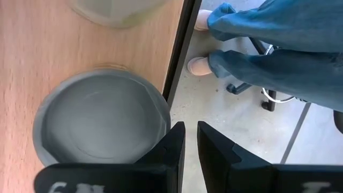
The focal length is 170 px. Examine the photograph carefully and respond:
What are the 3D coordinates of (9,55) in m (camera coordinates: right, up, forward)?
(-0.087, 0.023, 0.092)

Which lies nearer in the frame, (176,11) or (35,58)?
(35,58)

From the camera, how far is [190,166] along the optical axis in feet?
4.215

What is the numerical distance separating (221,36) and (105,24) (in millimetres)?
949

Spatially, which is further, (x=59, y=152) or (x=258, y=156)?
(x=258, y=156)

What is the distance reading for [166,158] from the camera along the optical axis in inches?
2.40

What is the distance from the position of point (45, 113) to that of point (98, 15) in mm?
62

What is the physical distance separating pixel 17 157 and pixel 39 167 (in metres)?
0.014

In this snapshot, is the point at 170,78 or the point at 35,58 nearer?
the point at 35,58

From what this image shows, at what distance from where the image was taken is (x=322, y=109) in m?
1.675

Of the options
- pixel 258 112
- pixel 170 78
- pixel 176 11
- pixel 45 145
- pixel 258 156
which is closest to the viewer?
pixel 45 145

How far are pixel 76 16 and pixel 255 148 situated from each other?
1.682 meters

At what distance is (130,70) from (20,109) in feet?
0.219

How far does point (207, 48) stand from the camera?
1051 mm

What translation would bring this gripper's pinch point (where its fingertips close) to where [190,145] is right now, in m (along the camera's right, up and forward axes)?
(0.115, -0.320, 1.132)

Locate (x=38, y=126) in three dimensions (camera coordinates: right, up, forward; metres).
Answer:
(-0.070, -0.015, 0.090)

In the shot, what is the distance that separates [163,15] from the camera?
11.4 centimetres

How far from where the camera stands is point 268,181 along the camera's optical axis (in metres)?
0.038

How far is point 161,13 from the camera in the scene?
11.4 cm

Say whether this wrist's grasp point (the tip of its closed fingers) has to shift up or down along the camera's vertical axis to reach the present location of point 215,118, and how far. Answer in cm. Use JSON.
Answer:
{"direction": "down", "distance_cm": 12.9}

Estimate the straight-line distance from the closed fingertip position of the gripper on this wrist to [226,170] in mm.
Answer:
51

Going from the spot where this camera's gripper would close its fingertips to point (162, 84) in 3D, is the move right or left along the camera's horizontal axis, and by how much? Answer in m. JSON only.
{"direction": "left", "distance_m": 0.018}

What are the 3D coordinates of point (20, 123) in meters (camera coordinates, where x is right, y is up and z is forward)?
(-0.091, -0.015, 0.102)

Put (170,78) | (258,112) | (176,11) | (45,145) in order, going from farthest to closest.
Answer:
1. (258,112)
2. (170,78)
3. (176,11)
4. (45,145)

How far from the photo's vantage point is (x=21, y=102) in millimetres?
99

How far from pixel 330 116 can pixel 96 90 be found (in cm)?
236.3

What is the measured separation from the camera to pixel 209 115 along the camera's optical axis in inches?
48.32
